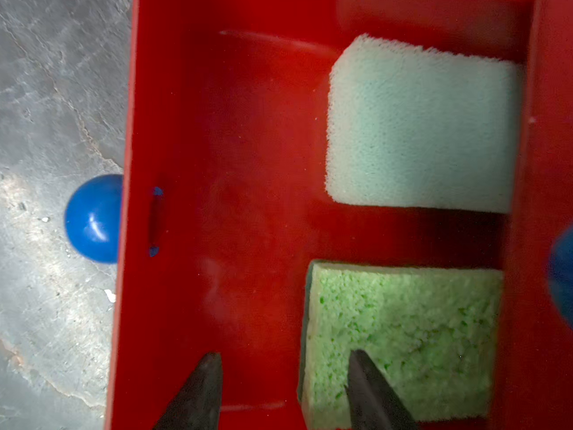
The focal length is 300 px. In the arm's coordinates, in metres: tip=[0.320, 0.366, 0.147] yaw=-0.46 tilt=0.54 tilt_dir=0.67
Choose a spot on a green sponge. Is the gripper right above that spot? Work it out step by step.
Green sponge: pixel (420, 321)
Going straight down, the gripper lands at: (258, 302)
Error right in the image ≈ 0.076 m
Error up in the image ≈ -0.006 m
Image right, in the arm's axes = (cos(yaw), sin(yaw)) = (cos(-0.46), sin(-0.46)) = (0.896, -0.444)
Image up, in the arm's axes = (-sin(yaw), cos(yaw)) = (0.444, 0.896)
Move = error right × image right + error up × image up = 0.076 × (0.896, -0.444) + (-0.006) × (0.444, 0.896) = (0.065, -0.039) m
New position = tip + move = (0.320, 0.366) + (0.065, -0.039) = (0.385, 0.327) m
Length of the move = √(0.065² + (-0.039)²) = 0.076 m
Lined up (within 0.02 m)? 0.076 ≥ 0.02, so no
